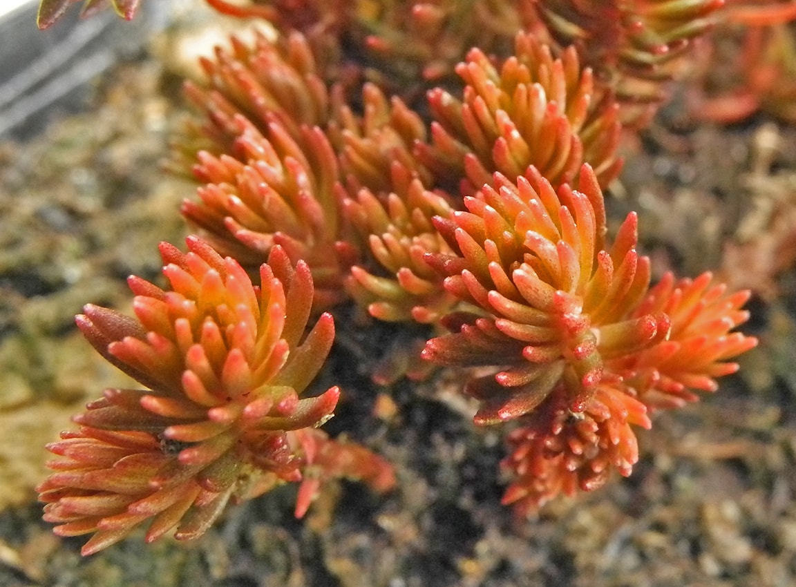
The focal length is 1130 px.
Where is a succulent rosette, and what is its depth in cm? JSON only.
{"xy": [194, 399], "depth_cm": 9.0}
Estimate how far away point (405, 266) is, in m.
0.11
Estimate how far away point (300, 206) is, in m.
0.11
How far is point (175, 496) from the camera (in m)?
0.09
